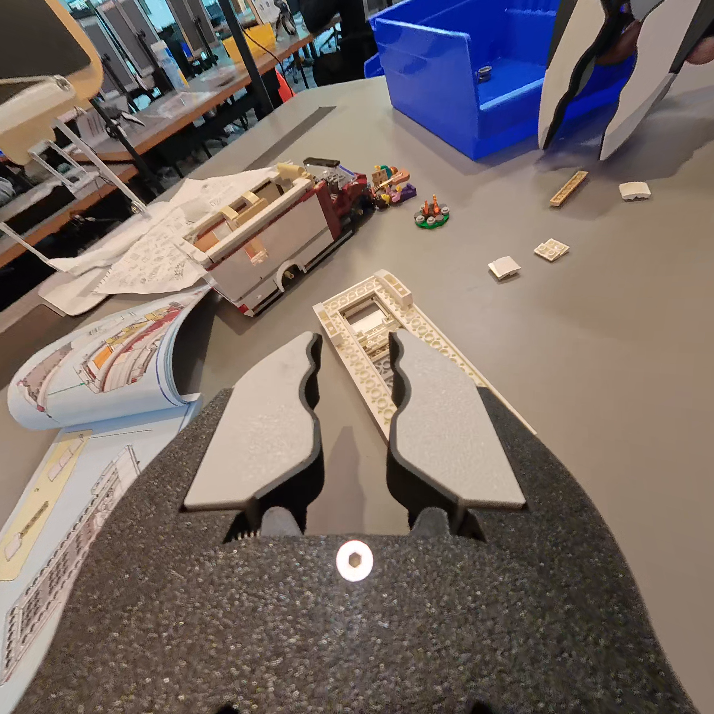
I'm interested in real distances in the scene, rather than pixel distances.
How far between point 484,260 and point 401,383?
0.18 meters

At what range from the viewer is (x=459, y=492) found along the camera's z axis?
6.4 cm

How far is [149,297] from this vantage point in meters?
0.34

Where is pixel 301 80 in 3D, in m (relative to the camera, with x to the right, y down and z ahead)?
(-0.772, -3.862, 4.190)

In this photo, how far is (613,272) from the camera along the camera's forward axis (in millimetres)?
201

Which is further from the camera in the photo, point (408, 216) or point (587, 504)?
point (408, 216)

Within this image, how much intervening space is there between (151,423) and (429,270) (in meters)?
0.25

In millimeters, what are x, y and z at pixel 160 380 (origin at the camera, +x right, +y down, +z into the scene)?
(-134, 16, 204)

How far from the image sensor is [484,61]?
0.47m

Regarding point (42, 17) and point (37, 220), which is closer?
point (42, 17)

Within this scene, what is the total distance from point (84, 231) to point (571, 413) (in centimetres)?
181.4

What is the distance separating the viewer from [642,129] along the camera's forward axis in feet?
0.92

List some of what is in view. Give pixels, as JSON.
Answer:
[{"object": "white studded roof panel", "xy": [386, 324]}]

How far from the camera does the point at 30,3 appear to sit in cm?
33.8

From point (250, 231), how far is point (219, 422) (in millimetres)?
196

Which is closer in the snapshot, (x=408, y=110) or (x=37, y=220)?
(x=408, y=110)

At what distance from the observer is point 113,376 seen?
0.688 ft

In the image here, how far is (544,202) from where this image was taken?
0.26 m
